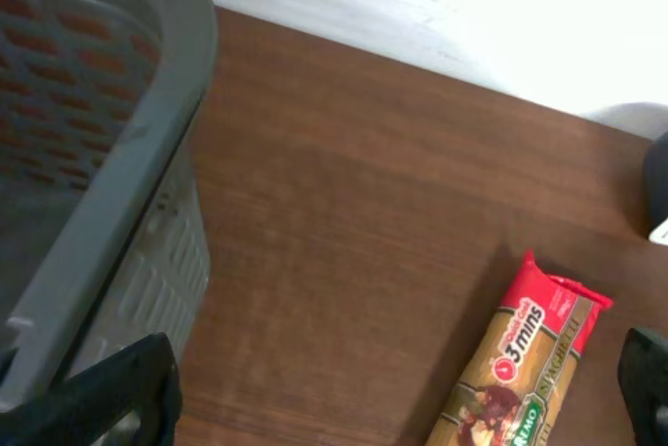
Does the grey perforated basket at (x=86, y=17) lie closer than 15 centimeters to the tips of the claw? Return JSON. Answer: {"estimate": false}
